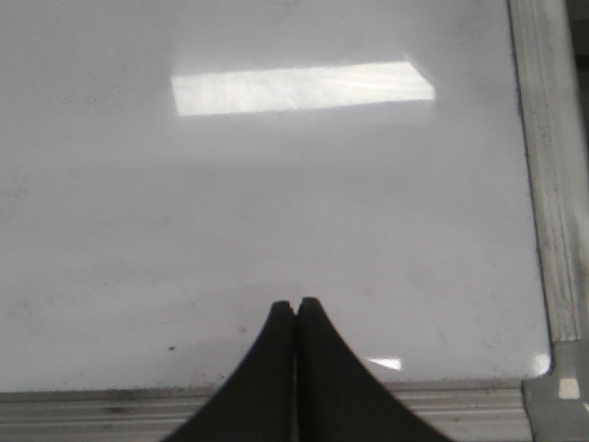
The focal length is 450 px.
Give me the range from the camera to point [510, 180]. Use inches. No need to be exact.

Estimated at 7 inches.

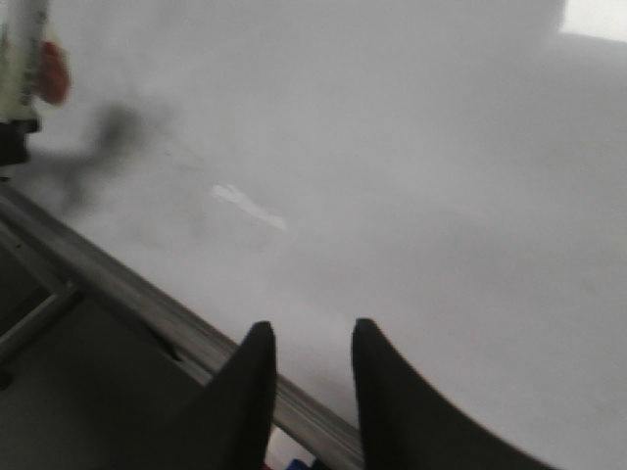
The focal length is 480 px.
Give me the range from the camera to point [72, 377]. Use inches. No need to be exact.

Estimated at 46 inches.

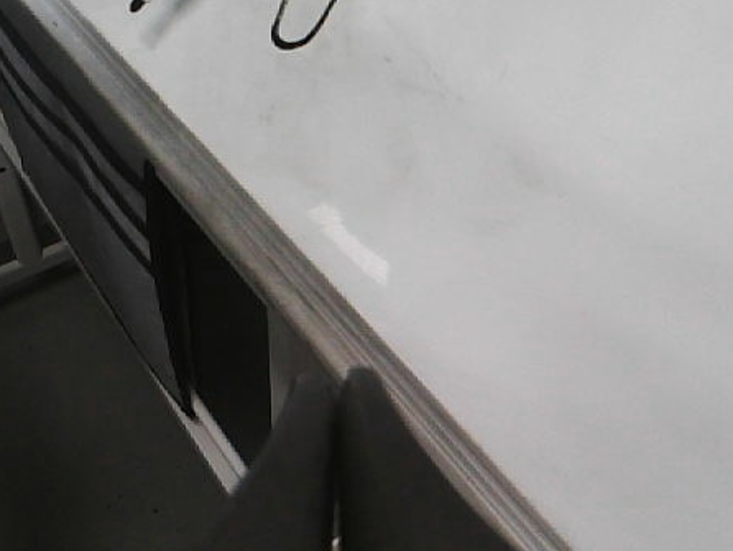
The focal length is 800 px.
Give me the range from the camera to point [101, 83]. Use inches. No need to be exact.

Estimated at 14 inches.

